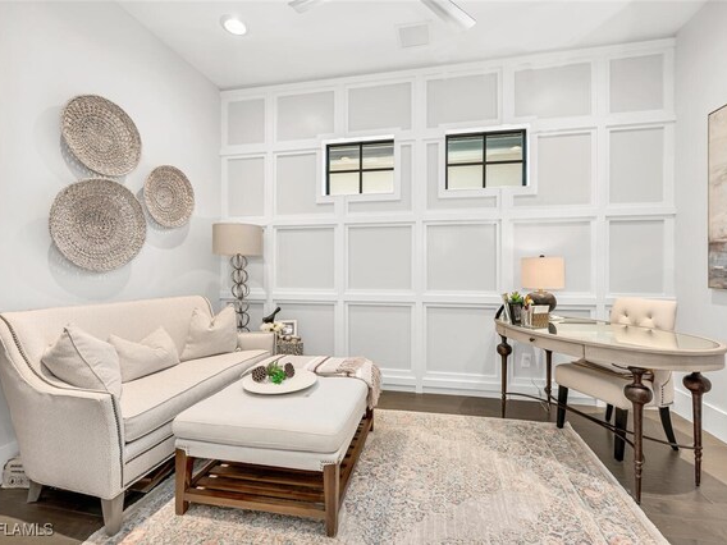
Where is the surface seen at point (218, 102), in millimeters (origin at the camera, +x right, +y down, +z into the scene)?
(-1562, -1829, 3895)

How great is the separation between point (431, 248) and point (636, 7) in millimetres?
2353

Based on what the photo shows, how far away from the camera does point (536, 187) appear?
3.13m

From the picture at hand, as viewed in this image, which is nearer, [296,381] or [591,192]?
[296,381]

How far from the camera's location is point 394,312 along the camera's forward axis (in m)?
3.49

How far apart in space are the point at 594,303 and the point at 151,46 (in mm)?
4369

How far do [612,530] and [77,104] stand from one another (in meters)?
3.80

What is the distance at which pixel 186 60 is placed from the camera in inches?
136

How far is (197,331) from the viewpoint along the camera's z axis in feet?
9.19

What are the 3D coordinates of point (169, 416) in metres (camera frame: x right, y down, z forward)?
(-1.02, 0.76, 1.91)

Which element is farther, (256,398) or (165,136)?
(165,136)

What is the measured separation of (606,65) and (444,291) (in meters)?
2.39

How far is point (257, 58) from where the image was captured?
3346 millimetres

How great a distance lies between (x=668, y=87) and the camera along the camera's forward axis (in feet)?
9.47

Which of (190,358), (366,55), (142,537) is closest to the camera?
(142,537)

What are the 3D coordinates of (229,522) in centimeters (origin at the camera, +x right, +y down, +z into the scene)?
(-61, 115, 165)

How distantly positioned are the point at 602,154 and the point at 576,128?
1.03 ft

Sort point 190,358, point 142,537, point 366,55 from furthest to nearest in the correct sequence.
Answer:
point 366,55
point 190,358
point 142,537

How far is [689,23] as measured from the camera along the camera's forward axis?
2.68 m

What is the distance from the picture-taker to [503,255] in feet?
10.5

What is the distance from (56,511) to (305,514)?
121 centimetres

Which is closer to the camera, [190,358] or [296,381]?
[296,381]

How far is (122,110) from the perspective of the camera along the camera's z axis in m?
2.67
